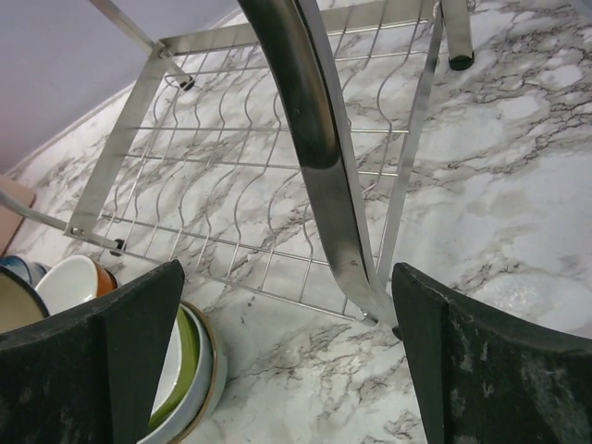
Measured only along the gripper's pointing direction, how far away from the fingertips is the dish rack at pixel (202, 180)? 0.257 m.
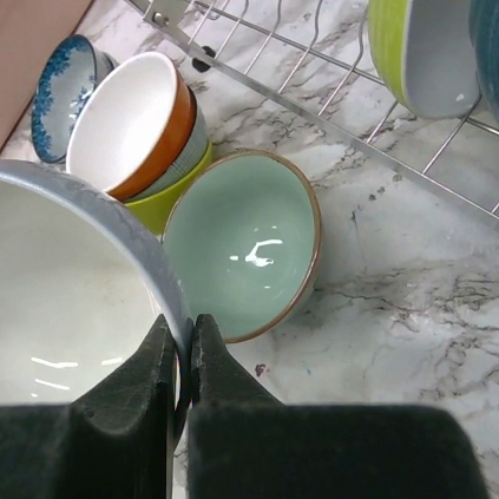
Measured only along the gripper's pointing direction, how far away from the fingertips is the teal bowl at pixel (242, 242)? 0.149 m.
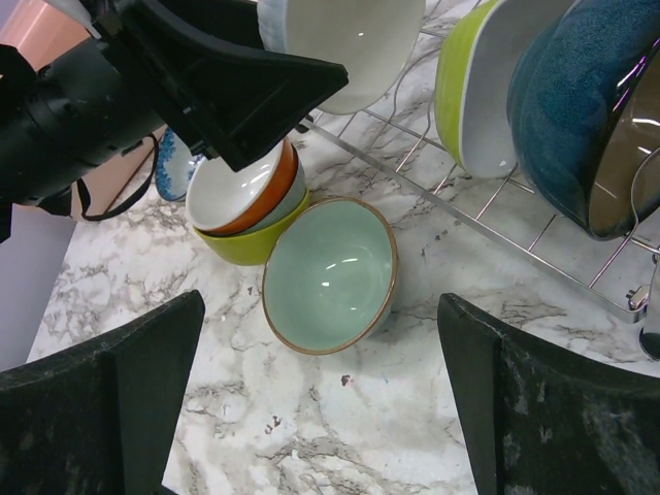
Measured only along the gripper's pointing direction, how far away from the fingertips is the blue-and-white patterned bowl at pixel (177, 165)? 0.313 m.
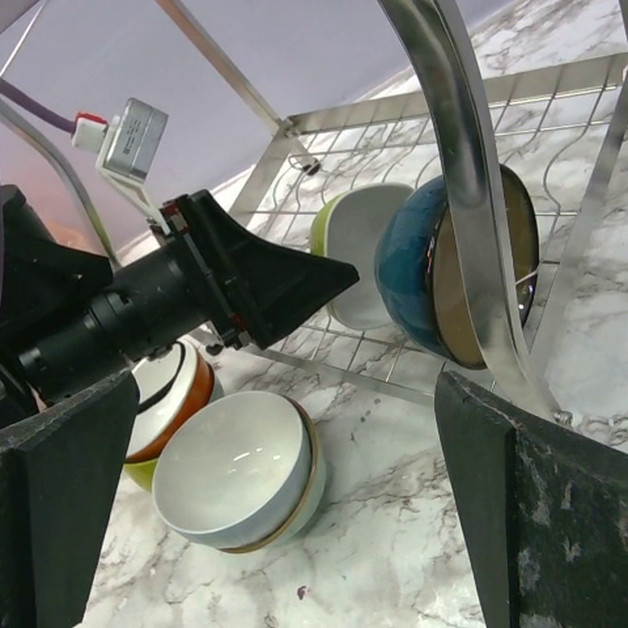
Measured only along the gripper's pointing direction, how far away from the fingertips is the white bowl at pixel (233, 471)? 0.084 m.
